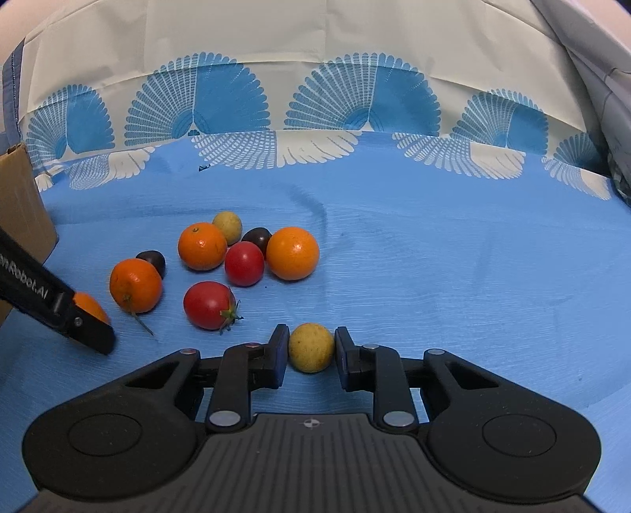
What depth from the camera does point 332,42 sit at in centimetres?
38.5

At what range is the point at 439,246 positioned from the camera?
0.235 meters

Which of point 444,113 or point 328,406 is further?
point 444,113

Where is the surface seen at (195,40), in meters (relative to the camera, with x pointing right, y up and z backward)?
(-0.198, 0.379, -0.365)

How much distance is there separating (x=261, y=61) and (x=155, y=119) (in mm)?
210

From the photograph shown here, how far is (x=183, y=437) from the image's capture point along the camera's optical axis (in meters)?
0.048

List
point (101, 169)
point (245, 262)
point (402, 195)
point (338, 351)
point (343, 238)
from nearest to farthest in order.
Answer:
point (338, 351), point (245, 262), point (343, 238), point (402, 195), point (101, 169)

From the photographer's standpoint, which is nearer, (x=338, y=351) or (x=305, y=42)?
(x=338, y=351)

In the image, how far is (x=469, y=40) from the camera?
0.367 m

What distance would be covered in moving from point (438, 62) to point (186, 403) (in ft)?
1.851

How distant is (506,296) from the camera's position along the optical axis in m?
0.188

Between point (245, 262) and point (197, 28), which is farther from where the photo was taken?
point (197, 28)

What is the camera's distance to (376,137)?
0.400 meters

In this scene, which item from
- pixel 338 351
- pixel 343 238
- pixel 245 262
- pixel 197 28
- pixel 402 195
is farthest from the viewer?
pixel 197 28

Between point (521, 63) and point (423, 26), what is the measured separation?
8.92 inches

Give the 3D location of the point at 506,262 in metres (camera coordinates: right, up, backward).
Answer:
(0.170, 0.001, -0.219)

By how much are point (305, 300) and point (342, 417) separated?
135 millimetres

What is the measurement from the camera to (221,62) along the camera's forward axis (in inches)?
15.40

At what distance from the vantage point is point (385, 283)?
8.00 inches

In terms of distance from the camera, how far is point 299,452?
0.157ft

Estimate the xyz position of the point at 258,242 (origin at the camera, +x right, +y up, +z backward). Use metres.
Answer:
(-0.040, 0.016, -0.217)

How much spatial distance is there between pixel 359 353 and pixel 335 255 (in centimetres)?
12.8

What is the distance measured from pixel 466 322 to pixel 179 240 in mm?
215
